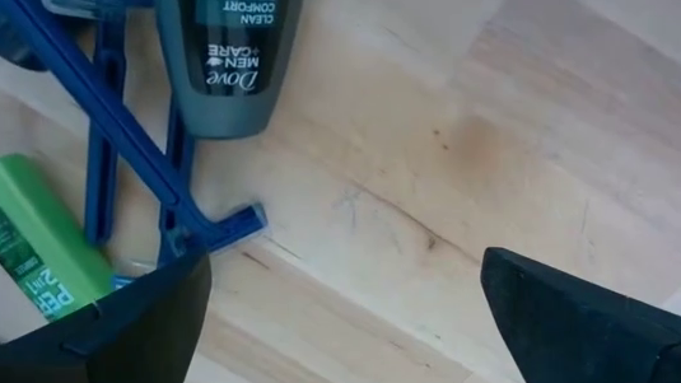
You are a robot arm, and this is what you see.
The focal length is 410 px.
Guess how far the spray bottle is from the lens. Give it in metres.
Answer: No spray bottle visible
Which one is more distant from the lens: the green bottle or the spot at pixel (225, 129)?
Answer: green bottle
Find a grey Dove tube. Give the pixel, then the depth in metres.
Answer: (231, 51), 0.122m
